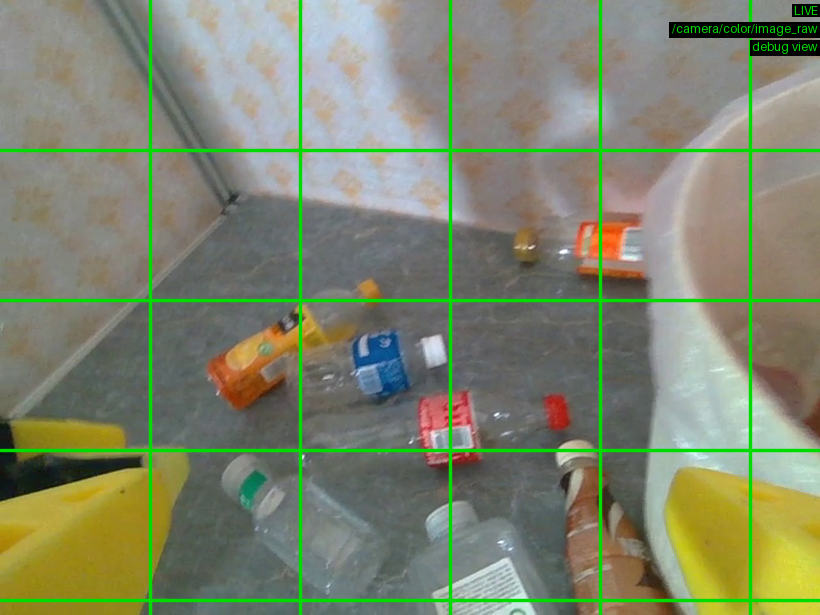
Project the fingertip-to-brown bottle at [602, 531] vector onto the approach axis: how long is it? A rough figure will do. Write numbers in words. one hundred seventy-three millimetres
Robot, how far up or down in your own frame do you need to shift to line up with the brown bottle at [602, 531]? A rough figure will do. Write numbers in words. down: two hundred twenty-two millimetres
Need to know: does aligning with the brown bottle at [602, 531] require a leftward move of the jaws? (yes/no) no
